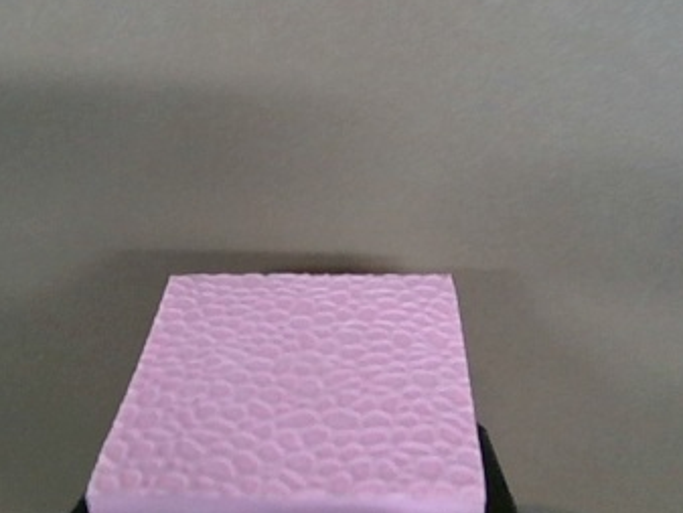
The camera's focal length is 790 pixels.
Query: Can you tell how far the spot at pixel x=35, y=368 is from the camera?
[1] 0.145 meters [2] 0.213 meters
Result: 2
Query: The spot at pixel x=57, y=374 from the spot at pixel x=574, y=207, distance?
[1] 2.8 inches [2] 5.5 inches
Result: 2
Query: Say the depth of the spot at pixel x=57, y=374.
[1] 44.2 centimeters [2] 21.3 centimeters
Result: 2
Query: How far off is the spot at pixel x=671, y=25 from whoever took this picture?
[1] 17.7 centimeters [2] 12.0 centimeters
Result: 1
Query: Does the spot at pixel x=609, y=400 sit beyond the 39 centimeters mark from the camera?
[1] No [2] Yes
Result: 1
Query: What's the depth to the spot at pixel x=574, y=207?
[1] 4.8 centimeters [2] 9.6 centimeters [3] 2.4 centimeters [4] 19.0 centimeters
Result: 4
